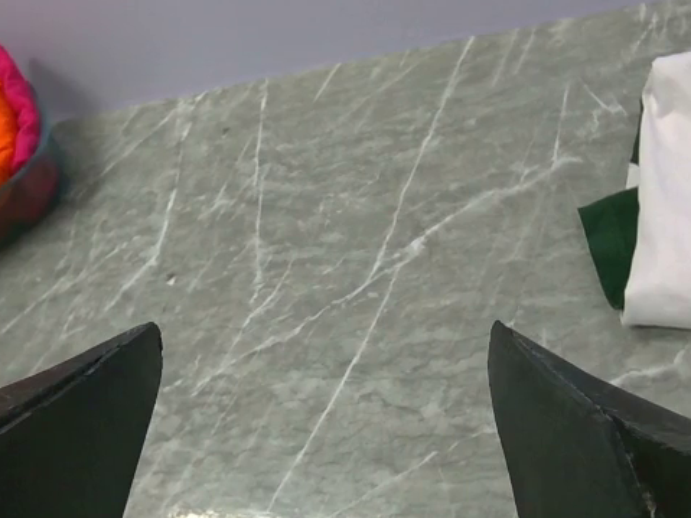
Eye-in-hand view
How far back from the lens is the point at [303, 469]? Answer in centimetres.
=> 38.2 centimetres
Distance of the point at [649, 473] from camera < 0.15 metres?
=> yes
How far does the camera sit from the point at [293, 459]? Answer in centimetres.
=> 38.9 centimetres
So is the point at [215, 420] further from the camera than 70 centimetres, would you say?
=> no
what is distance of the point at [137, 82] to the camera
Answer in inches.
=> 28.7 inches
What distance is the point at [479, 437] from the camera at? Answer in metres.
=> 0.357 metres
